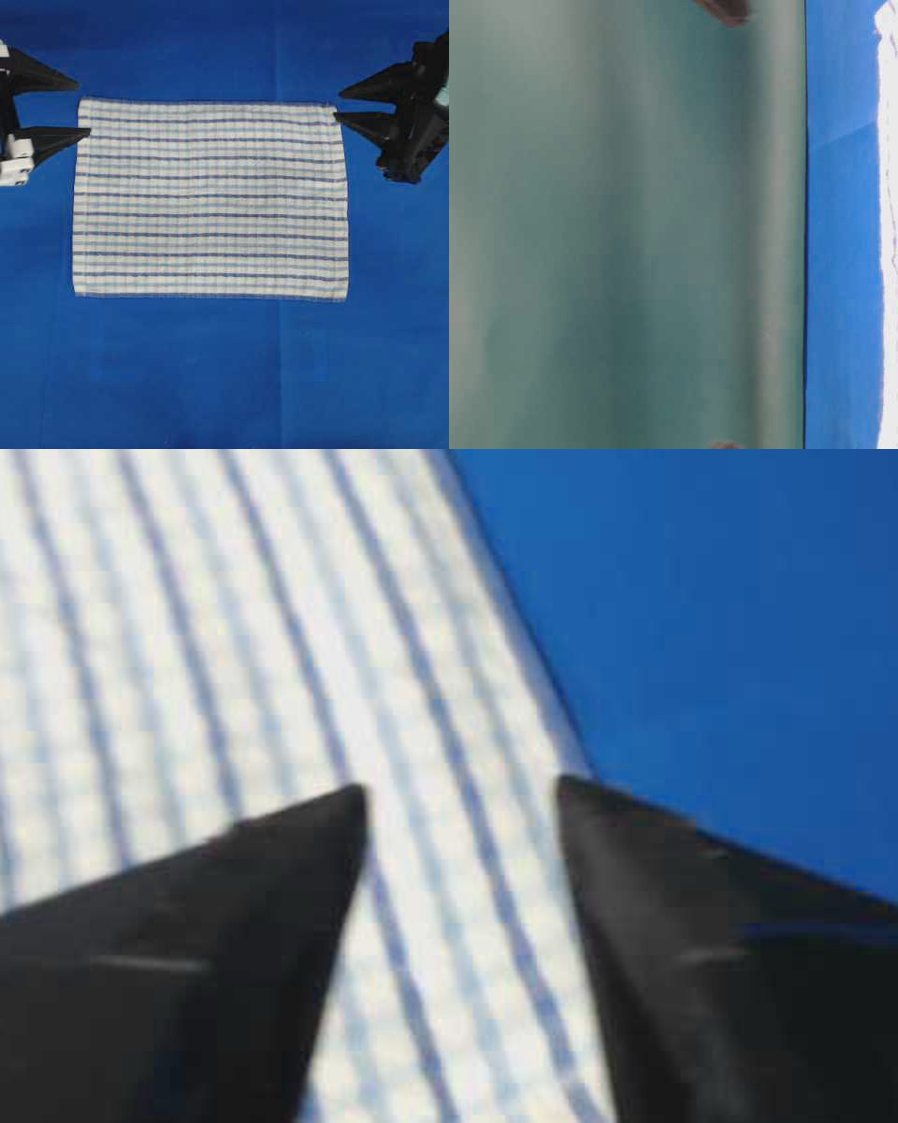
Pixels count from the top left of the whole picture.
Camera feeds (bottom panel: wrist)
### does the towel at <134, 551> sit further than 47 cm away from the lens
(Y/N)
N

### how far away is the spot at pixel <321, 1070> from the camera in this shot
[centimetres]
27.2 cm

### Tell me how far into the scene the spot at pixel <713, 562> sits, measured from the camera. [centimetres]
33.7 cm

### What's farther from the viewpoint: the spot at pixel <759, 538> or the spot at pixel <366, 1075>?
the spot at pixel <759, 538>

